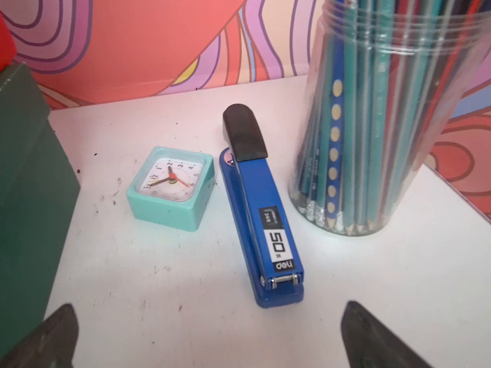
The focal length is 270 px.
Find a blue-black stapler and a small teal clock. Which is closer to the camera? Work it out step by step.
Blue-black stapler: pixel (274, 265), depth: about 16.6 cm
Small teal clock: pixel (169, 190), depth: about 22.1 cm
Depths: 16.6 < 22.1
Answer: blue-black stapler
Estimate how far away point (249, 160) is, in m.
0.209
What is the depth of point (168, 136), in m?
0.315
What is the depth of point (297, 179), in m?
0.231
